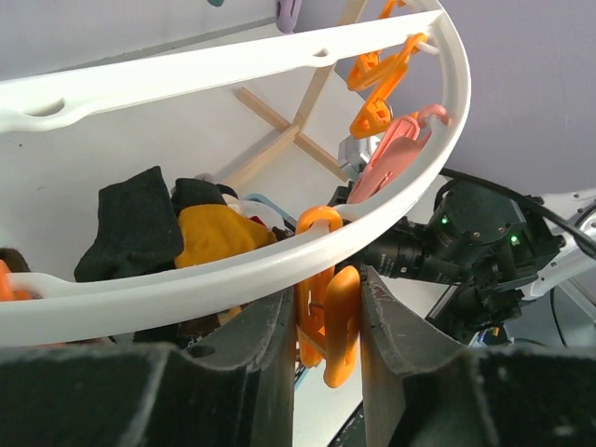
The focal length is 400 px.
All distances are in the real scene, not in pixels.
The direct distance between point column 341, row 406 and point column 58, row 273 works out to 0.41 metres.
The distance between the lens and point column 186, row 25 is 0.84 metres.
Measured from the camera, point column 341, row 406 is 0.56 metres away.
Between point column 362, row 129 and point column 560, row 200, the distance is 0.26 metres.
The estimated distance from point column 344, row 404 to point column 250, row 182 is 0.39 metres.
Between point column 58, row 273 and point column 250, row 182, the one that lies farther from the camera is point column 250, row 182.
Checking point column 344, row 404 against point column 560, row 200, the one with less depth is point column 560, row 200.
